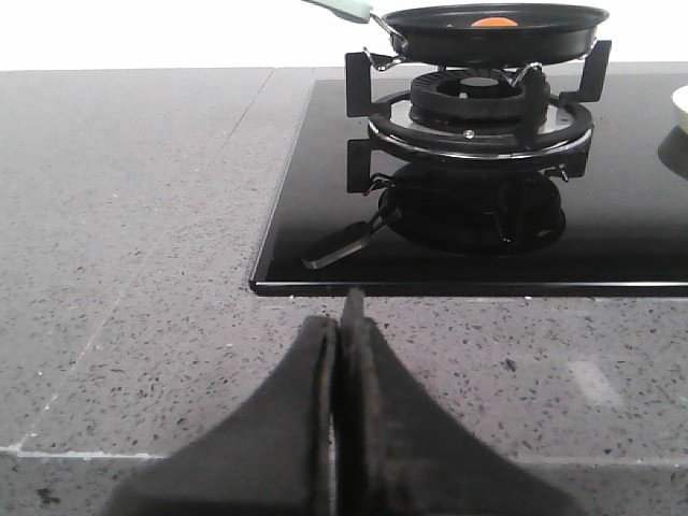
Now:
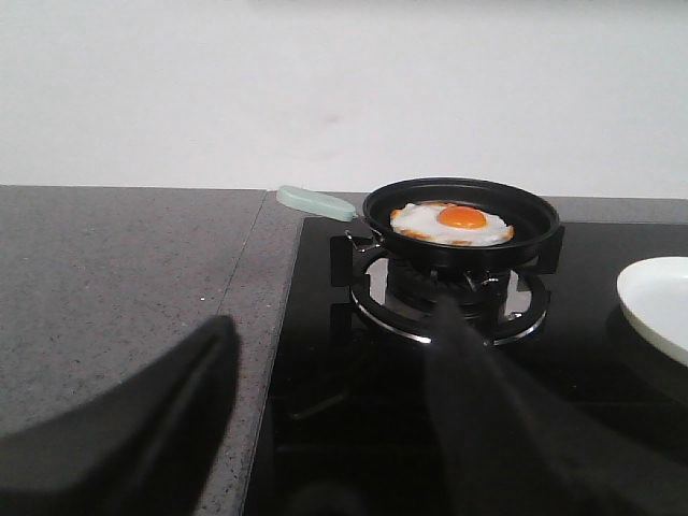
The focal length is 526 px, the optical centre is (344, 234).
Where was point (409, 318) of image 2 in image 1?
[437, 134]
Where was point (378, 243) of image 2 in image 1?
[401, 55]
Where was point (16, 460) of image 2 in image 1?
on the gripper
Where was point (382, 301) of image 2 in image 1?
[406, 125]
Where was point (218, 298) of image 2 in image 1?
[223, 138]
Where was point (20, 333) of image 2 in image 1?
[9, 165]
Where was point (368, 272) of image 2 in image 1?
[388, 107]
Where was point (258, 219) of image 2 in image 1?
[266, 85]
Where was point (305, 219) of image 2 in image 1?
[317, 83]
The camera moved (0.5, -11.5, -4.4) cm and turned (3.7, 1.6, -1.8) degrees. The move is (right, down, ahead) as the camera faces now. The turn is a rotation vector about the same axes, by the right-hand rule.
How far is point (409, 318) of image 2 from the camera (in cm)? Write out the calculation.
Match in image 1: (437, 134)
Lens distortion: small
Corrected for the turn = (437, 134) rotated by (-3.7, -1.6, 1.8) degrees = (424, 172)
Parallax in y = 172 - 318 = -146 px
Pixels from centre = 172 - 234 = -62 px
Depth = (focal length * move down - pixels from centre * move ahead) / parallax = (526 * (-11.5) - (-62) * (-4.4)) / (-146) = (-6049 - 272.8) / (-146) = -6321.8 / (-146) = 43.3 cm
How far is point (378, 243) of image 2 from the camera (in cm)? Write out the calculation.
Match in image 1: (401, 55)
Lens distortion: small
Corrected for the turn = (401, 55) rotated by (-3.7, -1.6, 1.8) degrees = (390, 94)
Parallax in y = 94 - 243 = -149 px
Pixels from centre = 94 - 234 = -140 px
Depth = (focal length * move down - pixels from centre * move ahead) / parallax = (526 * (-11.5) - (-140) * (-4.4)) / (-149) = (-6049 - 616) / (-149) = -6665 / (-149) = 44.7 cm
